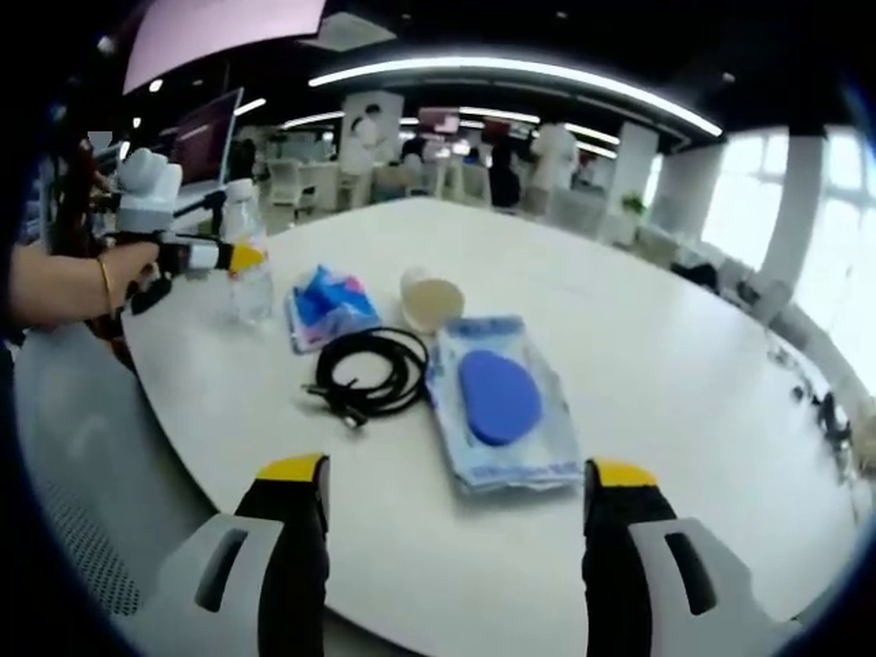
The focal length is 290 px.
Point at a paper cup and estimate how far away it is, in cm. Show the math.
Pixel: (433, 301)
Endpoints: (401, 300), (463, 300)
Span in the image = 463 − 401 = 62 px
Physical span ≈ 6.9 cm
Depth = focal length × physical span / span in the image = 290 × 6.9 / 62 = 32.3 cm
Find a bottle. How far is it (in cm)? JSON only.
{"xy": [241, 225], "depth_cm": 24.2}
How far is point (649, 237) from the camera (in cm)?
272.7
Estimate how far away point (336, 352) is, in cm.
27.8
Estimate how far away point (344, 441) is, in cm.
20.8
